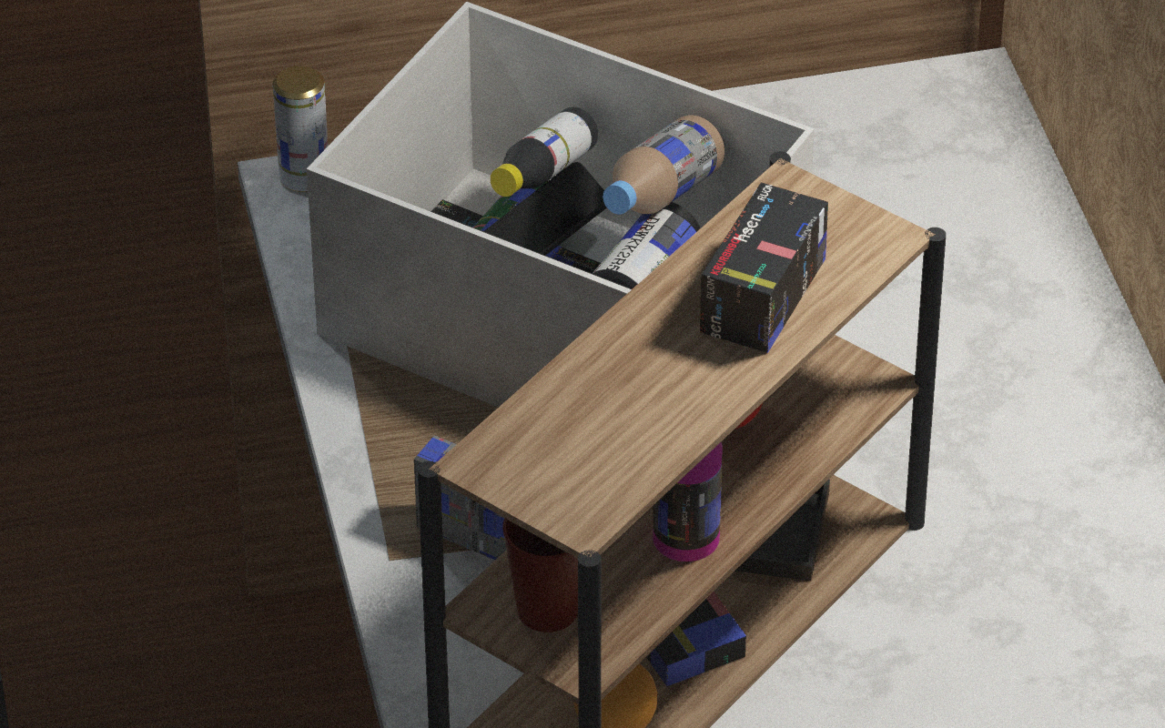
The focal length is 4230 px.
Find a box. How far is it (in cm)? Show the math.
Location: (699, 643)
Endpoints: (659, 674), (733, 620)
Span in pixels = √((733 - 659)² + (674 - 620)²) = 92 px
Real span ≈ 8.9 cm
Depth = focal length · real span / span in pixels = 4230 · 8.9 / 92 = 409.2 cm
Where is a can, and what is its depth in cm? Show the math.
Location: (298, 123)
Endpoints: (297, 65), (304, 191)
Span in pixels = √((304 - 297)² + (191 - 65)²) = 126 px
Real span ≈ 13.9 cm
Depth = focal length · real span / span in pixels = 4230 · 13.9 / 126 = 466.6 cm
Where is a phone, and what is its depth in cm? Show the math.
Location: (552, 211)
Endpoints: (514, 243), (595, 180)
Span in pixels = √((595 - 514)² + (243 - 180)²) = 103 px
Real span ≈ 10.4 cm
Depth = focal length · real span / span in pixels = 4230 · 10.4 / 103 = 427.1 cm
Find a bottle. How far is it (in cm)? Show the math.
Location: (545, 152)
Endpoints: (529, 133), (556, 173)
Span in pixels = √((556 - 529)² + (173 - 133)²) = 48 px
Real span ≈ 4.8 cm
Depth = focal length · real span / span in pixels = 4230 · 4.8 / 48 = 423.0 cm
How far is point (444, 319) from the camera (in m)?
4.147
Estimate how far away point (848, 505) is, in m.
4.077
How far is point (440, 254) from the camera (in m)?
4.088
